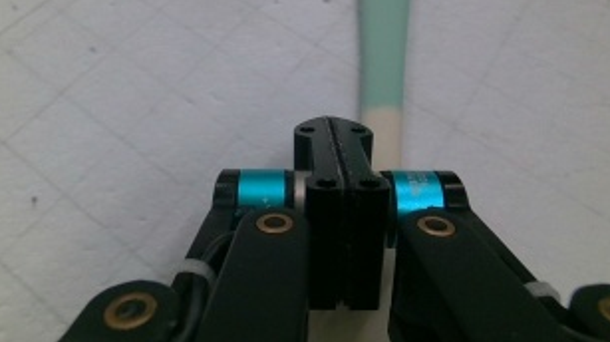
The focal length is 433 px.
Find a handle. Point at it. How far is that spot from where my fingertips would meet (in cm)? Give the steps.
Where the fingertips would meet: pixel (324, 163), depth ≈ 11.4 cm
Handle: pixel (386, 7), depth ≈ 14.2 cm
Ahead = object depth - fingertip depth = 14.2 - 11.4 = 2.8 cm
Right of the fingertips ≈ 2.3 cm
Down from the fingertips ≈ -5.0 cm
Straight-line distance = √(ahead² + right² + down²) = √(2.8² + 2.3² + (-5.0)²) = 6.2 cm
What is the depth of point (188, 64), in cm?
12.9
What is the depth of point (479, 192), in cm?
11.5
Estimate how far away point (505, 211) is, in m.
0.11
